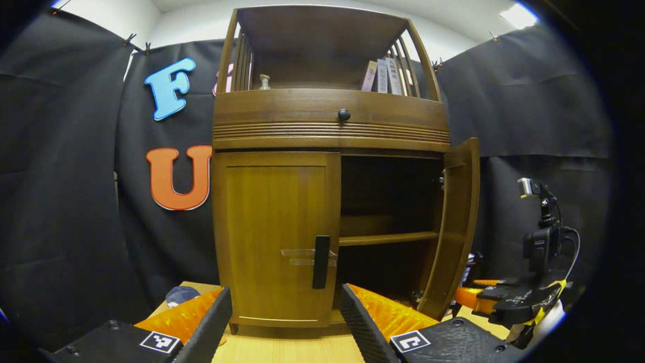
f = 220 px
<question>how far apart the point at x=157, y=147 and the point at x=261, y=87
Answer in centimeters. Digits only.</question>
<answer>52.2</answer>
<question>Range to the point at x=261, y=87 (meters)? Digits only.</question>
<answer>0.729</answer>
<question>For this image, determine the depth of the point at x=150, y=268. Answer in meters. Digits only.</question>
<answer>0.715</answer>
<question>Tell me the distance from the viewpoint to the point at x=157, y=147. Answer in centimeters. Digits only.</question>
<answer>72.8</answer>
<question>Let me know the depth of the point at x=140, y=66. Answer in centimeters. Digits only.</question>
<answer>66.0</answer>
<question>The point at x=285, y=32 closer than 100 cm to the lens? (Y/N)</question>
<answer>Y</answer>
